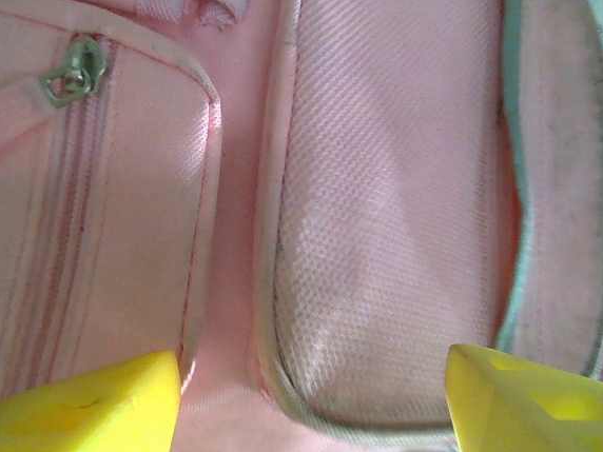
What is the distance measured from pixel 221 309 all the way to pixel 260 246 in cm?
2.2

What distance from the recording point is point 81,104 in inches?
3.85

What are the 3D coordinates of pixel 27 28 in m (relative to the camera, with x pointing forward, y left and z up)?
(0.097, 0.065, 0.047)

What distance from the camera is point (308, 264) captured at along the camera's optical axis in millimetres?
105

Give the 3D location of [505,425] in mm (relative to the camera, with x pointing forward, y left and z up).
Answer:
(68, -34, -33)

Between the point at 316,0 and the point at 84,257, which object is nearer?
the point at 84,257

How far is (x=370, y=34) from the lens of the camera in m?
0.128

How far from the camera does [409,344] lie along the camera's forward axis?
0.120m

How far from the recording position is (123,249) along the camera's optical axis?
9.8cm

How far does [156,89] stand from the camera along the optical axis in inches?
4.01

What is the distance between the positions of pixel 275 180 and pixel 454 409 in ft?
0.222

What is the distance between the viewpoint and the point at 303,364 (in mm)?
102

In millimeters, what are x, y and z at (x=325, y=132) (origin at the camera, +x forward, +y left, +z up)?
(112, -7, 26)

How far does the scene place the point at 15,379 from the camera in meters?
0.090

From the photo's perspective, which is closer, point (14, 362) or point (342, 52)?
point (14, 362)

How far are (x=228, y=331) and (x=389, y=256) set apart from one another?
0.164 feet

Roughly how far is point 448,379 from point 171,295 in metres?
0.068

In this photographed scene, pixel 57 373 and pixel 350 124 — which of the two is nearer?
pixel 57 373

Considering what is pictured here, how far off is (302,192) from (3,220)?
2.72 inches

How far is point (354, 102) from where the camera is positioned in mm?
119

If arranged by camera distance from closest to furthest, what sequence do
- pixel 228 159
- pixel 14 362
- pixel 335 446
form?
pixel 14 362 → pixel 228 159 → pixel 335 446

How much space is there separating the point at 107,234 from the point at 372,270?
69 mm

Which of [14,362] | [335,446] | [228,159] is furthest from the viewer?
[335,446]
